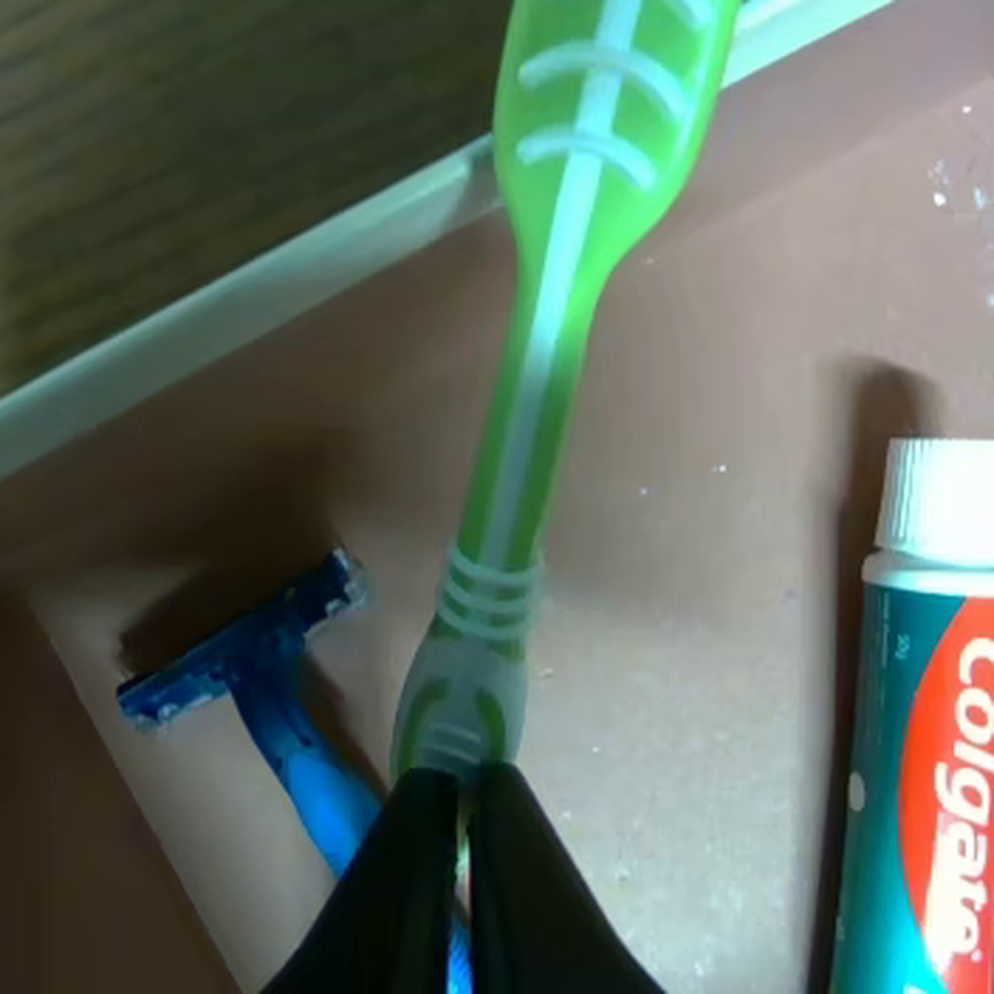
Compared with the fingertips, the toothpaste tube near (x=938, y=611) sits off to the side by 3 in to the right.
The vertical component of the toothbrush's offset from the gripper axis, in the wrist image, is 3 in up.
The side of the gripper that the toothbrush is on is the right.
